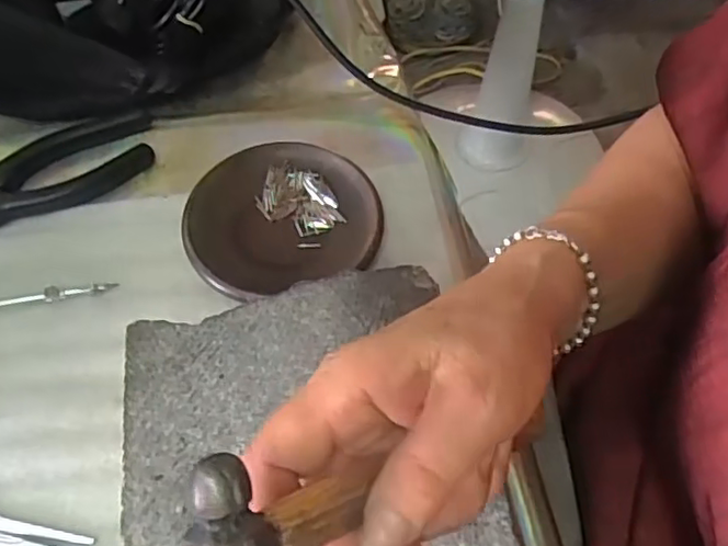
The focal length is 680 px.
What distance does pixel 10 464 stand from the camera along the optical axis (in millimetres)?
320

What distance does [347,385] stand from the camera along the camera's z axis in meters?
0.216

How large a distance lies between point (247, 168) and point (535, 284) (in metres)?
0.227

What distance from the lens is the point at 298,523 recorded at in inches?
7.78

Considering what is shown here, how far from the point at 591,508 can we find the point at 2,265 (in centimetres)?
34.7

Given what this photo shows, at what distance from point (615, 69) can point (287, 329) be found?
116.1 cm

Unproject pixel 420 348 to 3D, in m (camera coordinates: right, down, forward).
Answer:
(0.018, 0.025, 0.223)

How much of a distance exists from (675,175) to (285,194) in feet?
0.696

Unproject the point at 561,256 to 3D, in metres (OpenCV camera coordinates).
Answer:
(0.076, -0.007, 0.265)

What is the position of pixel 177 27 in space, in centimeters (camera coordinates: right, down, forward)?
(-13.3, -17.4, 47.2)

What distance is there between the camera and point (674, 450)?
319 millimetres

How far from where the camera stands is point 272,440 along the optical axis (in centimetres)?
21.3

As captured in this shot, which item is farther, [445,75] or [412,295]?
[445,75]

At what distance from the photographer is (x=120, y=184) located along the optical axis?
41.9cm

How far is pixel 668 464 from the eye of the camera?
319mm

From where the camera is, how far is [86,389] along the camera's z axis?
0.343 meters

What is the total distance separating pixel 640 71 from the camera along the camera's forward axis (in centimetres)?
128.1

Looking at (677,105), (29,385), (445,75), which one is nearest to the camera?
(677,105)

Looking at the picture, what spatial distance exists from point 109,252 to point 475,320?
24.9cm

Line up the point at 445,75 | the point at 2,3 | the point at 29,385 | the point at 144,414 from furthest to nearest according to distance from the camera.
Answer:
the point at 445,75, the point at 2,3, the point at 29,385, the point at 144,414

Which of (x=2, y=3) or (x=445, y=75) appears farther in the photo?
(x=445, y=75)

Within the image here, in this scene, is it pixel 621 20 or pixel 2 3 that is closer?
pixel 2 3

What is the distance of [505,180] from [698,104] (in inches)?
30.85
